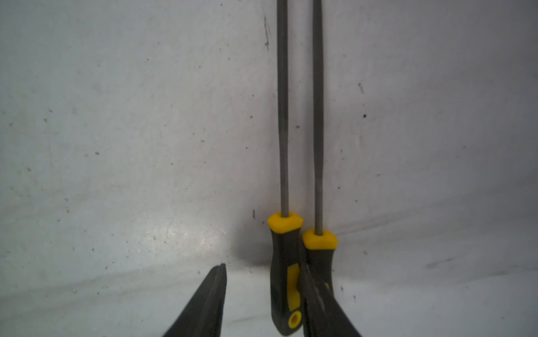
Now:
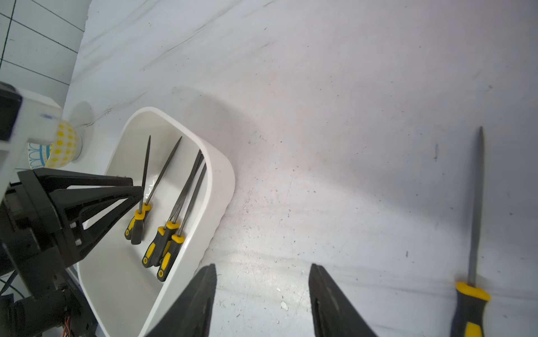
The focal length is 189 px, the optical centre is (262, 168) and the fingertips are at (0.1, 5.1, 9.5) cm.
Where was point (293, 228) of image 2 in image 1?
[83, 229]
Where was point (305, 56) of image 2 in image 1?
out of view
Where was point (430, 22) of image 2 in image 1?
out of view
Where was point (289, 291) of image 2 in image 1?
[111, 327]
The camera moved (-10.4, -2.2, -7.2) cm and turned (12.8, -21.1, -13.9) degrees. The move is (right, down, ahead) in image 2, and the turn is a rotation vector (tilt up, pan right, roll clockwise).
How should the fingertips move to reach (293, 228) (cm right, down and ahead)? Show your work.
In image 1: (83, 229)
Lens distortion: small
With the camera's turn undone = (83, 229) rotated by (-12.8, 21.1, 13.9) degrees = (166, 227)
Parallax in x = 166 − 293 = -127 px
Pixels from centre = 166 − 262 = -96 px
Depth = (focal length × move right − pixels from centre × move ahead) ÷ parallax = (189 × (-10.4) − (-96) × (-7.2)) ÷ (-127) = (-1965.6 − 691.2) ÷ (-127) = -2656.8 ÷ (-127) = 20.9 cm
Right of the camera ≈ 3.4 cm
Down from the camera ≈ 6.2 cm
From the fingertips = (right, down, depth) − fingertips = (3.4, 6.2, 20.9) − (0.1, 5.1, 9.5) = (3.3, 1.1, 11.4) cm
Between the fingers? no
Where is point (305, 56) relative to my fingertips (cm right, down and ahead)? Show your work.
In image 1: out of view, so can't triangulate
Estimated depth ≈ 22.9 cm
Right of the camera ≈ 5.2 cm
Down from the camera ≈ -12.6 cm
From the fingertips = (right, down, depth) − fingertips = (5.2, -12.6, 22.9) − (0.1, 5.1, 9.5) = (5.1, -17.7, 13.4) cm
Between the fingers? no
